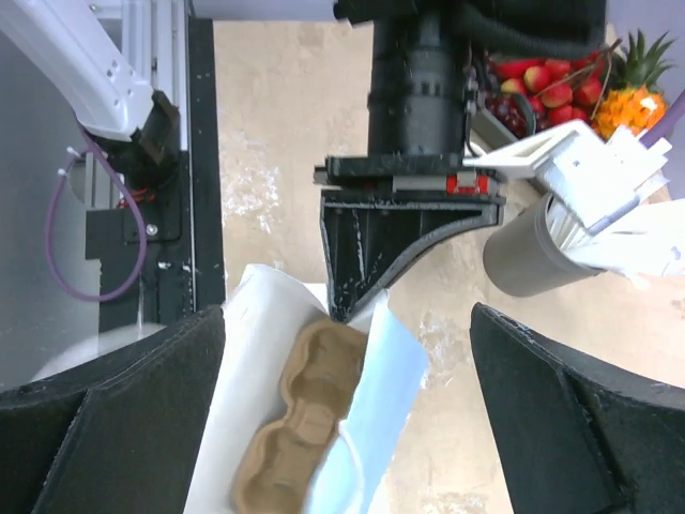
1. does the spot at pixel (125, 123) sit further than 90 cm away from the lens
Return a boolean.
false
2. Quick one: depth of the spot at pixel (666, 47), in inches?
Somewhere near 23.6 in.
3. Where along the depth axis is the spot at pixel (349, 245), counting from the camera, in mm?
Roughly 260 mm.
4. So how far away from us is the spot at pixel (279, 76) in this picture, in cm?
I'd estimate 64.2 cm.
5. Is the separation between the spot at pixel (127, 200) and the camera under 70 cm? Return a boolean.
true
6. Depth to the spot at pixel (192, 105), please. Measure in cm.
It's roughly 61.1 cm from the lens.
